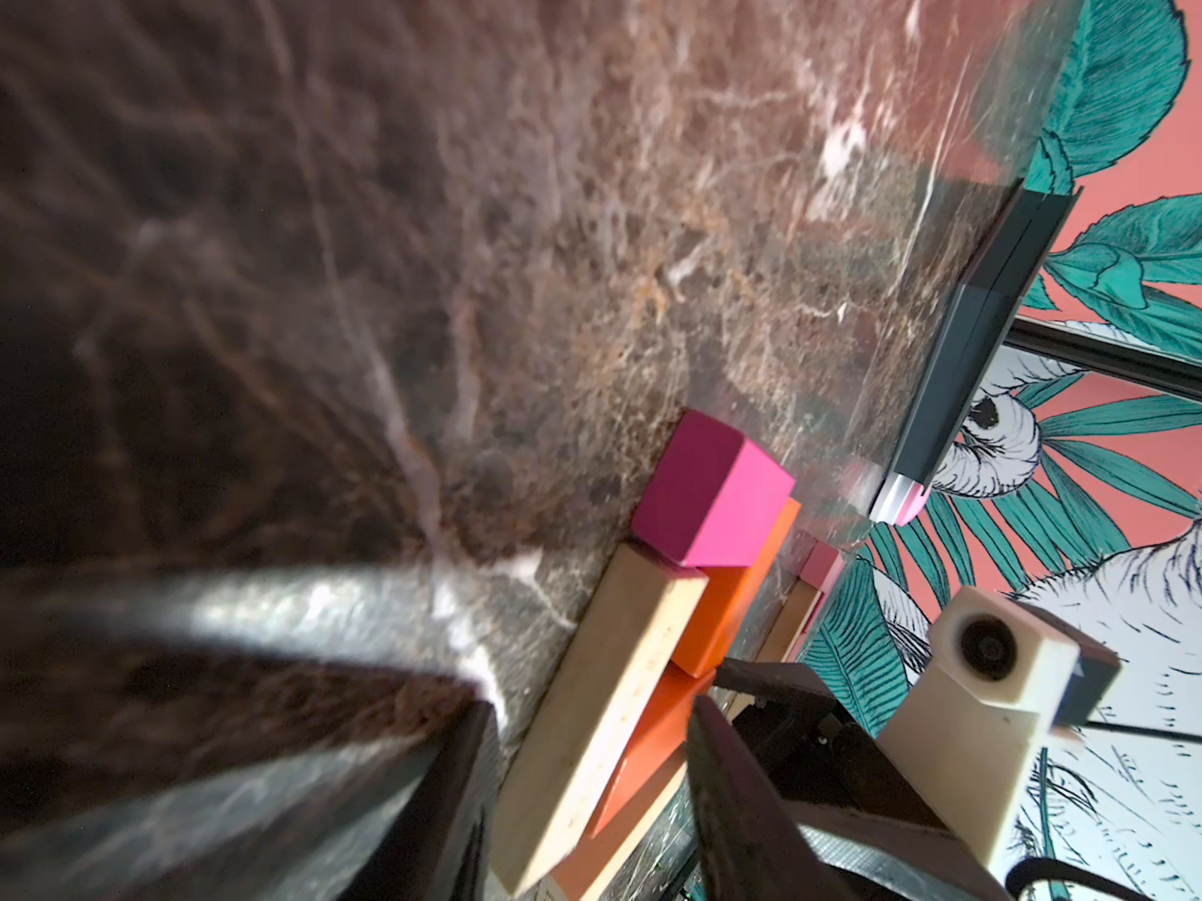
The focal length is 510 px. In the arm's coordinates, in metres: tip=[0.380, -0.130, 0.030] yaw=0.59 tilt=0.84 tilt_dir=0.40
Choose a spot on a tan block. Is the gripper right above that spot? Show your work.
Tan block: at (602, 703)
Going straight down, the gripper lands at: (529, 668)
Offset right in the image ≈ 0.008 m
Offset up in the image ≈ -0.009 m
Image right, in the arm's axes = (cos(yaw), sin(yaw)) = (cos(0.59), sin(0.59)) = (0.831, 0.556)
Image up, in the arm's axes = (-sin(yaw), cos(yaw)) = (-0.556, 0.831)
Move = offset right × image right + offset up × image up = 0.008 × (0.831, 0.556) + (-0.009) × (-0.556, 0.831) = (0.012, -0.003) m
New position = tip + move = (0.380, -0.130) + (0.012, -0.003) = (0.392, -0.133) m
Length of the move = √(0.012² + (-0.003)²) = 0.012 m
Lined up (within 0.02 m)? 0.012 < 0.02, so yes
